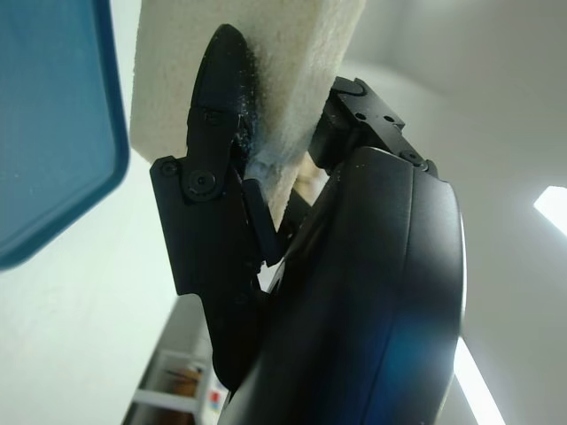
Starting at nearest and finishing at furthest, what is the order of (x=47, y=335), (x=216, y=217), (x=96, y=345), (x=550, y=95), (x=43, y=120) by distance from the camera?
(x=216, y=217)
(x=43, y=120)
(x=47, y=335)
(x=96, y=345)
(x=550, y=95)

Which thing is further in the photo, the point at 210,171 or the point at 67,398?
the point at 67,398

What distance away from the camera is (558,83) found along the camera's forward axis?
5.788ft

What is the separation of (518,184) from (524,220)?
10.90 inches

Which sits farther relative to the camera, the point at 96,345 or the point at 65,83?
the point at 96,345

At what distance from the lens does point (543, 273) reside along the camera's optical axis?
1.793 metres

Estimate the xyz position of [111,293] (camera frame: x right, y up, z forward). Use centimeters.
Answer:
(-18.9, -9.9, 30.8)

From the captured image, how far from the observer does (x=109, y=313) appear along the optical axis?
312 mm

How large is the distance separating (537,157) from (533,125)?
0.248 metres

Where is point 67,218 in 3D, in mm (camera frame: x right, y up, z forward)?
(-169, -8, 216)

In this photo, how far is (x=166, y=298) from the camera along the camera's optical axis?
0.487 m

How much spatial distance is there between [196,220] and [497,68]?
10.212ft

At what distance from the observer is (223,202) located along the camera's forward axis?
7.5 centimetres

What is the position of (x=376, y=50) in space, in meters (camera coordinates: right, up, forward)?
(1.407, 2.183, 3.659)

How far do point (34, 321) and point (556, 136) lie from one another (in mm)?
2727

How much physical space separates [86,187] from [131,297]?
187mm

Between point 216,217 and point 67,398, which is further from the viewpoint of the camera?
point 67,398

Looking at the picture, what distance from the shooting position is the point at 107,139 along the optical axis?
0.250 meters

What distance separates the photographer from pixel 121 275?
0.323 metres

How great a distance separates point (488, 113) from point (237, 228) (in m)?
3.014

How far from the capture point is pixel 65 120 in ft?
0.654

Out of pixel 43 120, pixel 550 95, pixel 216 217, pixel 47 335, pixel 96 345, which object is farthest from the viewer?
pixel 550 95

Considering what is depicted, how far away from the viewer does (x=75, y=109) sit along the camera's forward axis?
0.207 m
